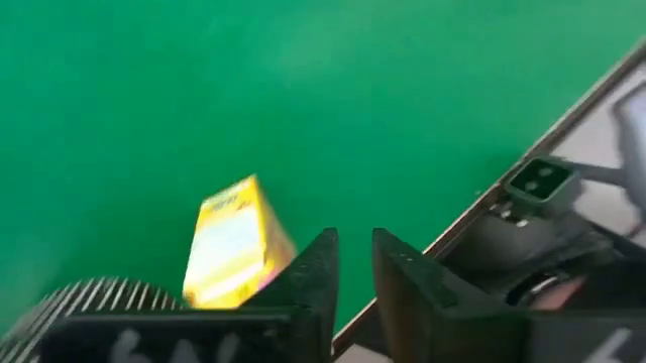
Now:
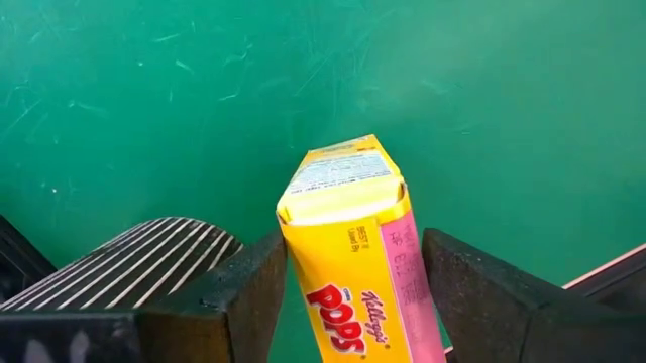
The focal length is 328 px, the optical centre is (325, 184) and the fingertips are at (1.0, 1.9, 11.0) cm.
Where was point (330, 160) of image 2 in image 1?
[218, 226]
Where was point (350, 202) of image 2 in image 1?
[235, 270]
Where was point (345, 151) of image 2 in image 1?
[230, 209]
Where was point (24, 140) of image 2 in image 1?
out of view
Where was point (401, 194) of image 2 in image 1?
[265, 260]
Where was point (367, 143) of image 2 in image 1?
[248, 192]
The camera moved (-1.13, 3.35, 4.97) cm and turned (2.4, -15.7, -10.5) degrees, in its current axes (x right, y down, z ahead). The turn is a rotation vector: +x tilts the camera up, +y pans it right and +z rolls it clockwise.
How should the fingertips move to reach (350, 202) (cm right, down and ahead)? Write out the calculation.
Same point in image 1: (235, 270)
Lens distortion: small
Without the rotation = (235, 270) rotated by (-2.4, 15.7, 10.5) degrees = (311, 272)
Shift in y = 272 - 202 = 70 px
Pixels from centre = 272 - 184 = 88 px
Depth = (focal length × move down - pixels from centre × move ahead) / shift = (328 × 3.35 - 88 × 4.97) / 70 = (1098.8 - 437.36) / 70 = 661.44 / 70 = 9.4 cm
Right of the camera = (x - centre x) × depth / focal length = (350 - 325) × 9.4 / 328 = 0.7 cm
Down from the camera = (y - centre y) × depth / focal length = (202 - 184) × 9.4 / 328 = 0.5 cm
Offset = (right, down, depth) - fingertips = (0.7, 0.5, 9.4) - (1.0, 1.9, 11.0) = (-0.3, -1.4, -1.6) cm
Between the fingers? no
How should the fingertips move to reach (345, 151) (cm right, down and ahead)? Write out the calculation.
Same point in image 1: (230, 209)
Lens distortion: small
Without the rotation = (230, 209) rotated by (-2.4, 15.7, 10.5) degrees = (318, 213)
Shift in y = 213 - 151 = 62 px
Pixels from centre = 213 - 184 = 29 px
Depth = (focal length × move down - pixels from centre × move ahead) / shift = (328 × 3.35 - 29 × 4.97) / 62 = (1098.8 - 144.13) / 62 = 954.67 / 62 = 15.4 cm
Right of the camera = (x - centre x) × depth / focal length = (345 - 325) × 15.4 / 328 = 0.9 cm
Down from the camera = (y - centre y) × depth / focal length = (151 - 184) × 15.4 / 328 = -1.5 cm
Offset = (right, down, depth) - fingertips = (0.9, -1.5, 15.4) - (1.0, 1.9, 11.0) = (-0.1, -3.4, 4.4) cm
Between the fingers? no
